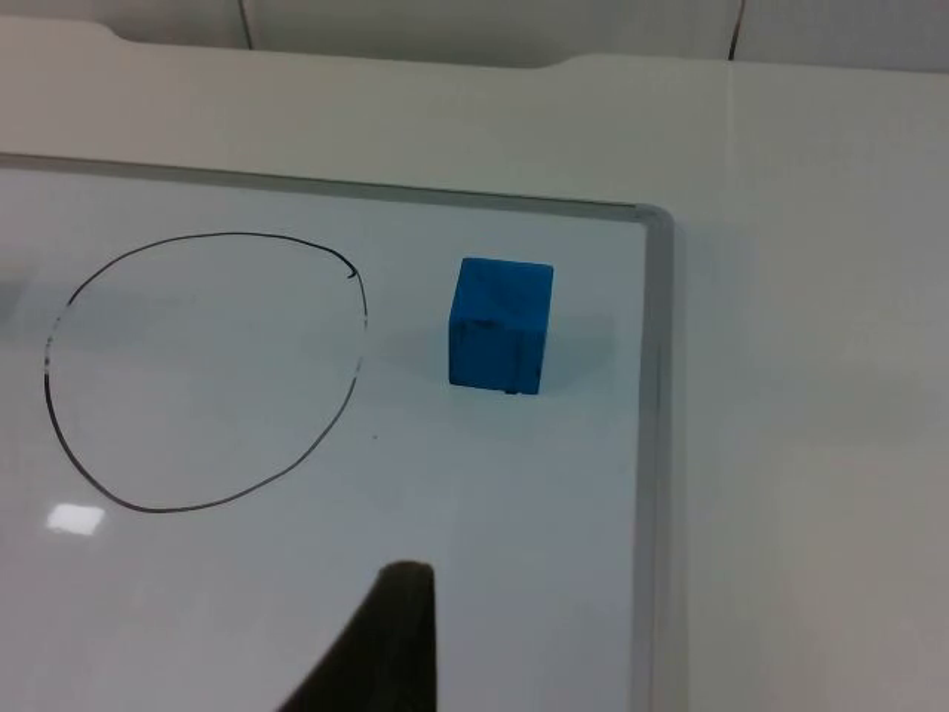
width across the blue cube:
49 millimeters.
